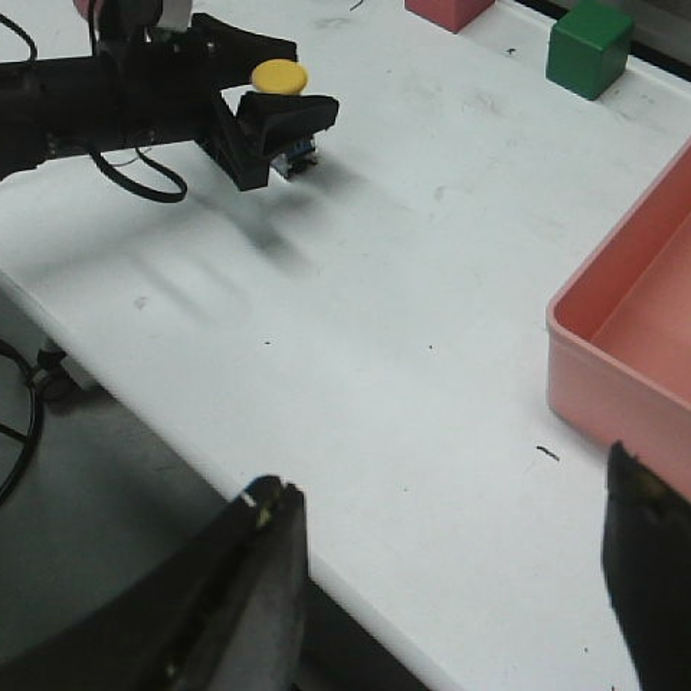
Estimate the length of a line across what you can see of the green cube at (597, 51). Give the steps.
Physical span ≈ 6.7 cm
Opposite edges: (550, 33), (625, 62)
Apparent span = sqrt((625 - 550)^2 + (62 - 33)^2) = 80 px
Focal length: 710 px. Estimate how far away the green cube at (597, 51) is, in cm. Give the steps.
Distance from the camera = focal length * physical span / apparent span = 710 * 6.7 / 80 = 59.5 cm
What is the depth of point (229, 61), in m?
0.47
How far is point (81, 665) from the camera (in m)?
0.07
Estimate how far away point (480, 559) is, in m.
0.39
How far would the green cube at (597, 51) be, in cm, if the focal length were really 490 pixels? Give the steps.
Distance from the camera = focal length * physical span / apparent span = 490 * 6.7 / 80 = 41.0 cm
